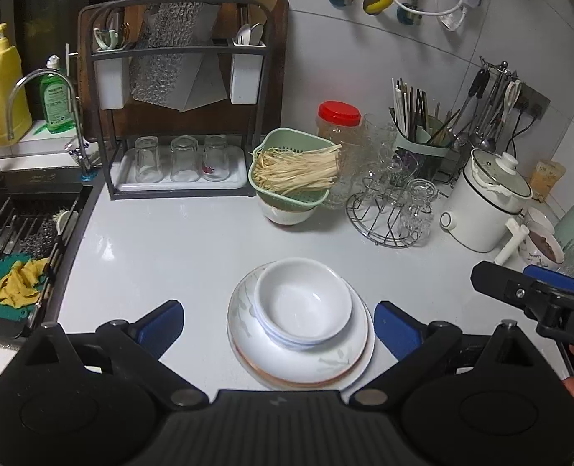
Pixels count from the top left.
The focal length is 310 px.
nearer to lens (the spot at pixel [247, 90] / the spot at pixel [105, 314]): spot at pixel [105, 314]
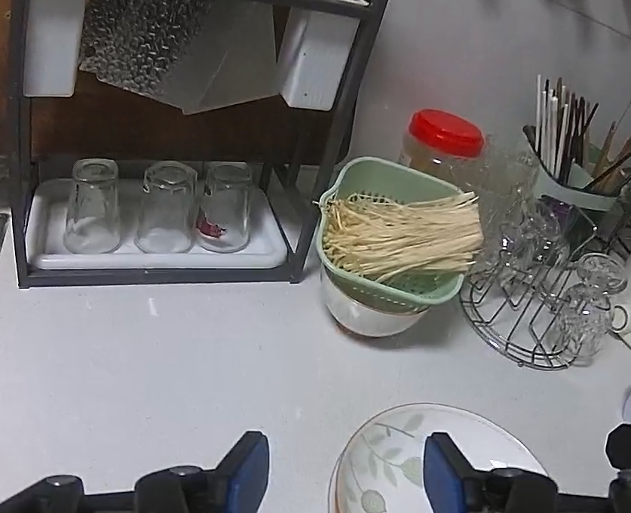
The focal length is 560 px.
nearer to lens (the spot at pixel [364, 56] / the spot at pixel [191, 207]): spot at pixel [364, 56]
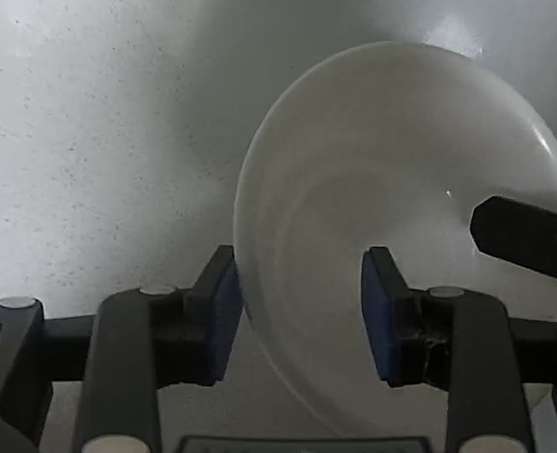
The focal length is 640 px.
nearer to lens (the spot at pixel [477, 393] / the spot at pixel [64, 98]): spot at pixel [477, 393]
